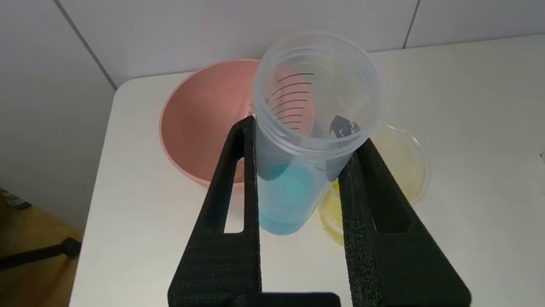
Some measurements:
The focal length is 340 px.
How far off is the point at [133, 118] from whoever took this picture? roughly 43.3 centimetres
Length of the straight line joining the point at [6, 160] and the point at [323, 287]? roughly 62.5 centimetres
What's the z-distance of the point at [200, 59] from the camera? roughly 44.1 centimetres
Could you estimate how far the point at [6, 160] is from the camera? roughly 61.8 centimetres
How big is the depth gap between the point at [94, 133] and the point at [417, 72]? roughly 12.8 centimetres
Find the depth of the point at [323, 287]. roughly 32.4 centimetres
